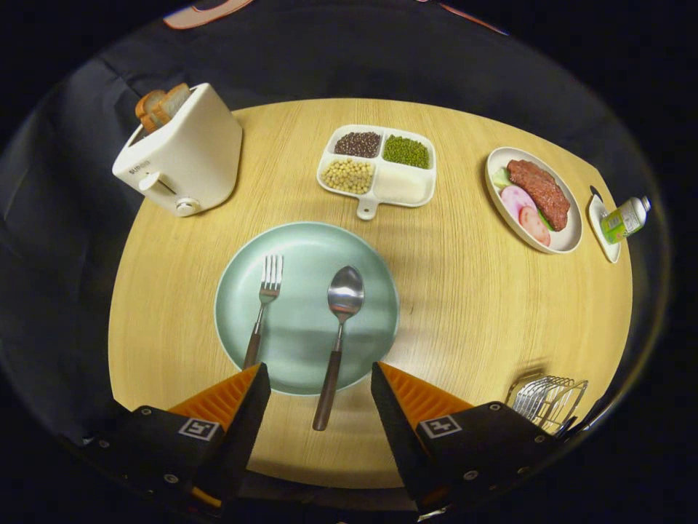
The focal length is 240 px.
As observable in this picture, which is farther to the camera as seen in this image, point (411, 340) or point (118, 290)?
point (118, 290)

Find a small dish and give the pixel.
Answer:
(600,236)

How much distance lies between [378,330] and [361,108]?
1.503 feet

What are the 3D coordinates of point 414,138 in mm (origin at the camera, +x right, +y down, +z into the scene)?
(113, -229, 330)

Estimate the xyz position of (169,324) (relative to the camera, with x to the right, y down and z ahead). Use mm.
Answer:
(-269, 108, 273)

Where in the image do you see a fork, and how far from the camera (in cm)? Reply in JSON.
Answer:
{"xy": [266, 295], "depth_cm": 26.5}

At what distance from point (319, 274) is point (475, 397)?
26.8 centimetres

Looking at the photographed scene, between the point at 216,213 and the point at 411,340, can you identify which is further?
the point at 216,213

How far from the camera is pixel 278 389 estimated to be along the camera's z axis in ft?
0.680

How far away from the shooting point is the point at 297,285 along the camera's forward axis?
271mm

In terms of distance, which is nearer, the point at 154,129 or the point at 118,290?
the point at 154,129

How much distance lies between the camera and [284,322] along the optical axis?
0.260 meters

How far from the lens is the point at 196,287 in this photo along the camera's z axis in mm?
289

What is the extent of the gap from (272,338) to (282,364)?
0.127 feet

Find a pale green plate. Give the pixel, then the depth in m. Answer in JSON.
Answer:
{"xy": [372, 291], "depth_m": 0.259}

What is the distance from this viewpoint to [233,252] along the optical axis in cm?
30.0

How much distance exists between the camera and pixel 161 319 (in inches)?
10.89

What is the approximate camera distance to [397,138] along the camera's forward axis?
33.1cm

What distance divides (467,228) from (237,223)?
32.0cm

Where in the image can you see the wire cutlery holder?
(548, 400)

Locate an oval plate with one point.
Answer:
[565,240]

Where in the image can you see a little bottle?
(626,218)

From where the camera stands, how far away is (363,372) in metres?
0.222
